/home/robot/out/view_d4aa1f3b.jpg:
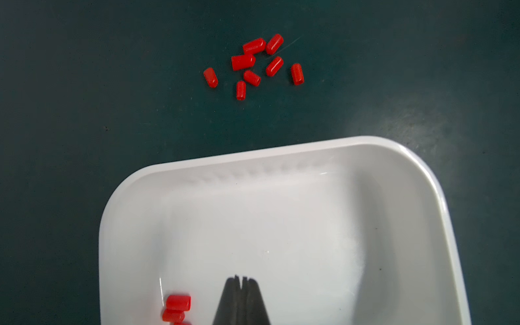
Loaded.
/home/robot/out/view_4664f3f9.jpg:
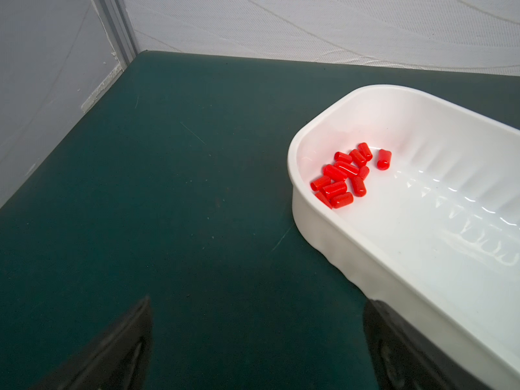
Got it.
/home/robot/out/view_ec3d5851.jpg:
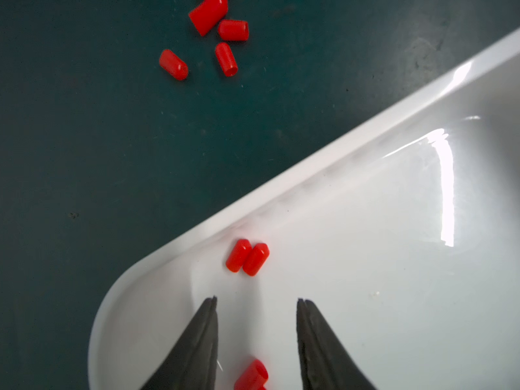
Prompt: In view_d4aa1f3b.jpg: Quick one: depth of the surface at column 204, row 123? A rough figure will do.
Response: 23 cm

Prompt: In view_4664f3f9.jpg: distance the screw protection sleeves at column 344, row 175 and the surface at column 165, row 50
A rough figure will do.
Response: 38 cm

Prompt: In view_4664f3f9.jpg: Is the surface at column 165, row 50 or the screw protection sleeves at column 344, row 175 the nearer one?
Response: the screw protection sleeves at column 344, row 175

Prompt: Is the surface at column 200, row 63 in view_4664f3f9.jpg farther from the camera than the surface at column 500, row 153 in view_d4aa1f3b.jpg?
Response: yes

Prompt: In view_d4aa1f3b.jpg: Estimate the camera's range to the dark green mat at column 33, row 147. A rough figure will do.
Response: 23 cm

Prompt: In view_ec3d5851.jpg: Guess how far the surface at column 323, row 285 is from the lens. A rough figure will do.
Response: 13 cm

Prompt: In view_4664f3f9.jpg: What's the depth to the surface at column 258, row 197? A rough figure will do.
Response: 21 cm

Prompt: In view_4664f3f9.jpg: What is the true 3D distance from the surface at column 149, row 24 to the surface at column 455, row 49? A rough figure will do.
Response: 50 cm

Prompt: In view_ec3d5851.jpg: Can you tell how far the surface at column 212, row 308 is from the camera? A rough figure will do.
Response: 9 cm

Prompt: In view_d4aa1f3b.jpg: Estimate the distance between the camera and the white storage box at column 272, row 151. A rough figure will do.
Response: 15 cm

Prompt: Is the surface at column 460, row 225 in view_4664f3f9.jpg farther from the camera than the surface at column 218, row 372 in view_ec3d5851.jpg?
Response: yes

